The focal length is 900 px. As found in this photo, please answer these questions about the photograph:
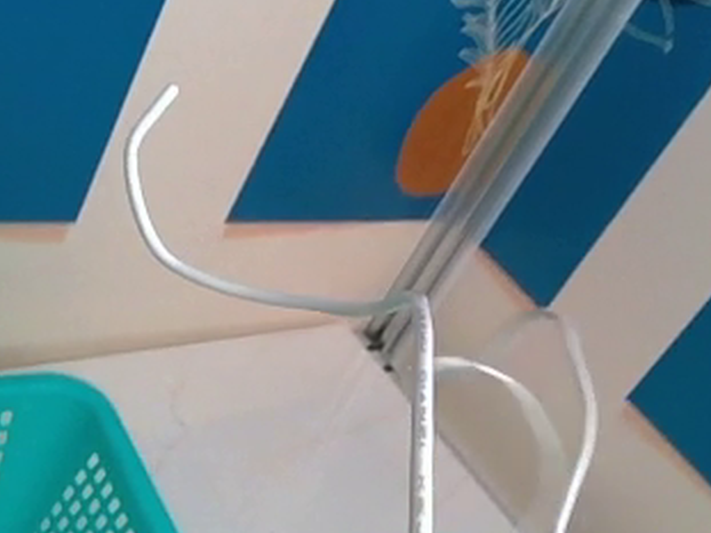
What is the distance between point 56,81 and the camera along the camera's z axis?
0.526 metres

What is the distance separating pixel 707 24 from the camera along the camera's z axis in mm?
717

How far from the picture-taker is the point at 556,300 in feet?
2.714

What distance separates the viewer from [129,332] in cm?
72.0

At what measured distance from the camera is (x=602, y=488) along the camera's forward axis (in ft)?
2.617

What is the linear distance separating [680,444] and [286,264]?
1.208ft

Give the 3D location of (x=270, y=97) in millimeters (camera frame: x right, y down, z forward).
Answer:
(-59, -119, 636)

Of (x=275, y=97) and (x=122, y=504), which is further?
(x=275, y=97)

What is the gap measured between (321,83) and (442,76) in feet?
0.413

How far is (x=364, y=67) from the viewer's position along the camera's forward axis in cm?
67.3

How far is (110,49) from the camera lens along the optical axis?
1.745ft

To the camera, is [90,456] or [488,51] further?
[488,51]

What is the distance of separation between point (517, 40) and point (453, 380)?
347 millimetres

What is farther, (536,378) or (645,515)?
(536,378)

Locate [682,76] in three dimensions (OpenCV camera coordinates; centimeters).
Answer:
(27.3, -15.9, 73.5)

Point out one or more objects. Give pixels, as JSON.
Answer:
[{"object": "white cable", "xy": [419, 465]}]

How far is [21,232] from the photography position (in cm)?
58.8

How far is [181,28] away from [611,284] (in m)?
0.438
